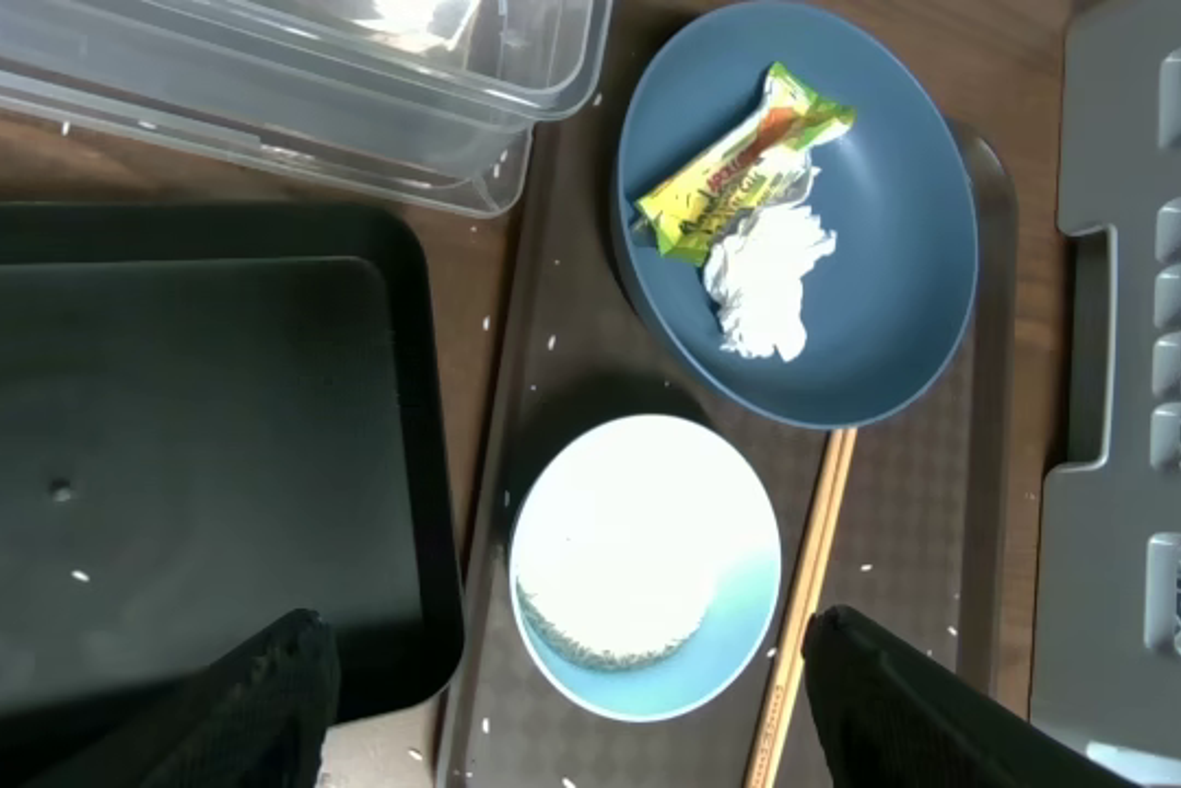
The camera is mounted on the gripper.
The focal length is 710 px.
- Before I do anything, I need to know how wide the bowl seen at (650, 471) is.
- The breadth of the bowl seen at (650, 471) is about 0.115 m.
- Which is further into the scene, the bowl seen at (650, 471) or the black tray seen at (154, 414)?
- From the camera's viewpoint, the farther of the bowl seen at (650, 471) and the black tray seen at (154, 414) is the bowl.
